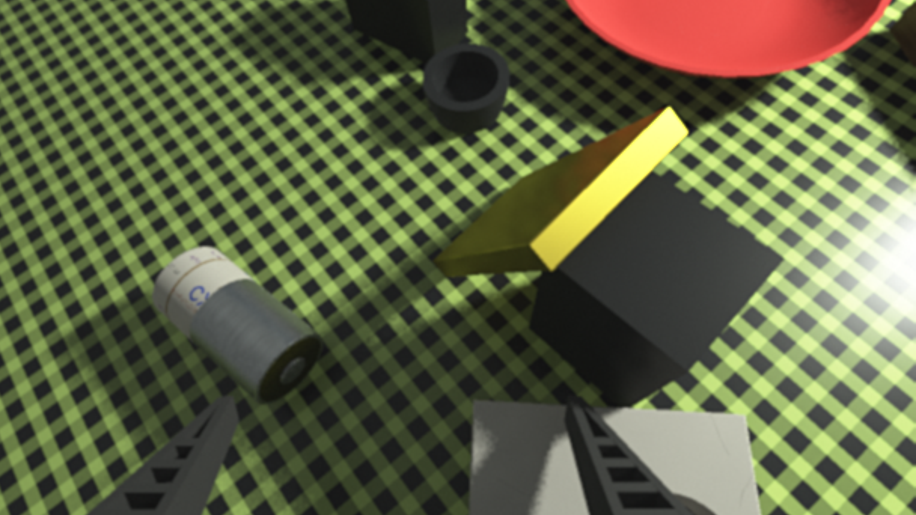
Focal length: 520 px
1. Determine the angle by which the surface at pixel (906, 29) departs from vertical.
Approximately 0 deg
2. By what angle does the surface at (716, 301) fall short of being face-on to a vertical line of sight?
Approximately 0 deg
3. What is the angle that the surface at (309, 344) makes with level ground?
Approximately 89 deg
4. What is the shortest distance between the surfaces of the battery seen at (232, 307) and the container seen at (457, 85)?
Approximately 11.1 centimetres
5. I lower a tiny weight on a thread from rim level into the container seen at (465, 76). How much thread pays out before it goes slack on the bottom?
Approximately 1.5 centimetres
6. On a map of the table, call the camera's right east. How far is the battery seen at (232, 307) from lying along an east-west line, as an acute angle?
Approximately 38 deg
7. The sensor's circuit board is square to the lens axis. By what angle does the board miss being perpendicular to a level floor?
Approximately 65 deg
